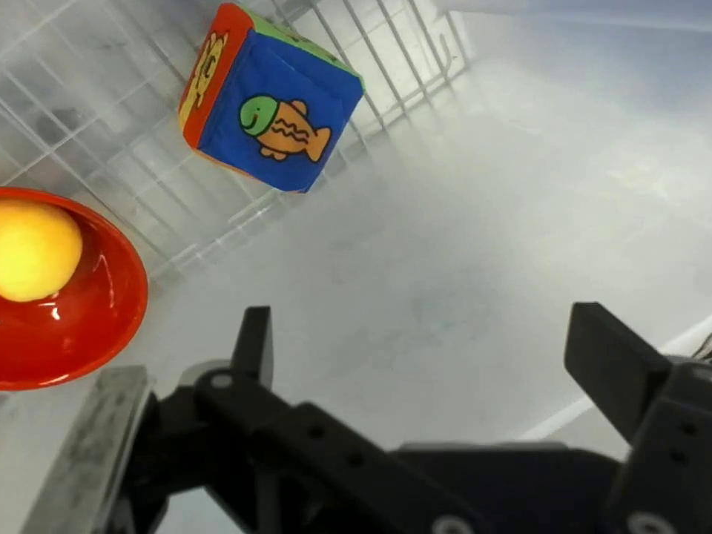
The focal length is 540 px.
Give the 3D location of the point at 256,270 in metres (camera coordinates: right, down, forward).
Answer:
(-0.083, 0.003, 0.448)

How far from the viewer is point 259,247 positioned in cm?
44.1

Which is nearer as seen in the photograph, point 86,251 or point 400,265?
point 86,251

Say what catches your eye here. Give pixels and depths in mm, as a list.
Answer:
- bowl (24,338): 373 mm

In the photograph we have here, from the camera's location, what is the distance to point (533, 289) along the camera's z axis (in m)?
0.548

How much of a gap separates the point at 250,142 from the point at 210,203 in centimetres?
12.0

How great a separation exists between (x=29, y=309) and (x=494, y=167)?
376mm

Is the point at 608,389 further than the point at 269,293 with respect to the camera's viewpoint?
No

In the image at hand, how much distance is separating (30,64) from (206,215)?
15.0 centimetres

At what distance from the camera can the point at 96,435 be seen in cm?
9.5

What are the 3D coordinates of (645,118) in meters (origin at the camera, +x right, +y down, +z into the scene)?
(0.246, -0.127, 0.480)

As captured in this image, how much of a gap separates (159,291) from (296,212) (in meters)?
0.130

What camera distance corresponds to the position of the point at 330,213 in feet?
1.449

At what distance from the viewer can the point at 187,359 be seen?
47.6 centimetres

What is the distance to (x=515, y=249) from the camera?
512 millimetres

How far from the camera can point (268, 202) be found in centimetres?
42.4

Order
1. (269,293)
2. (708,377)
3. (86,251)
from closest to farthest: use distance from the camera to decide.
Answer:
(708,377) → (86,251) → (269,293)

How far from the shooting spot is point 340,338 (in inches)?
19.65
